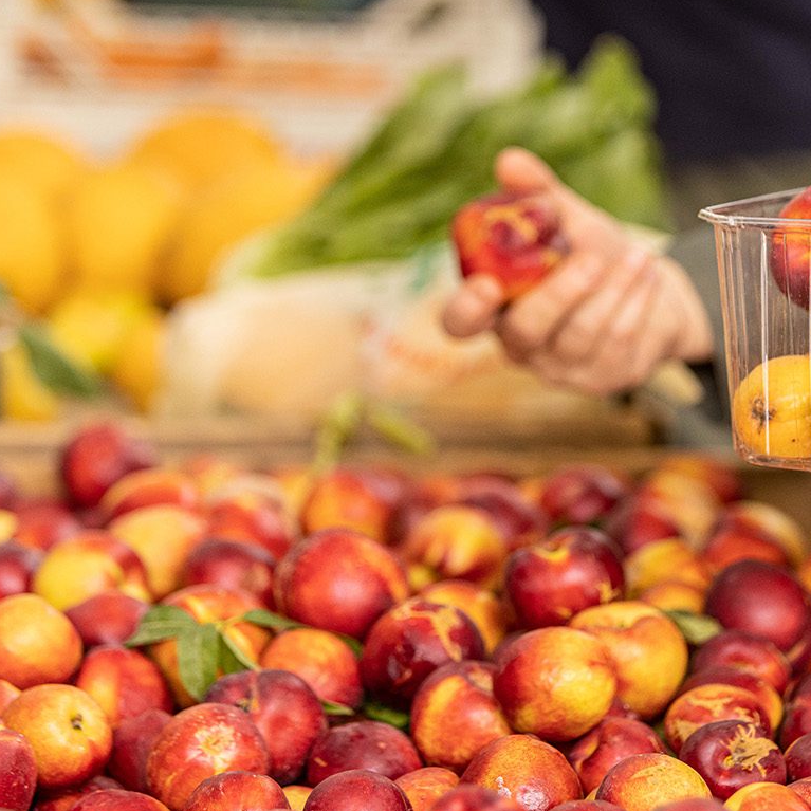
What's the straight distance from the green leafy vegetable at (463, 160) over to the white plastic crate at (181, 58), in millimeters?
approximately 396 mm
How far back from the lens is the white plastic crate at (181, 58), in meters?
approximately 1.945 m
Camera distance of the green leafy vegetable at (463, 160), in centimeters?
approximately 165.1 cm
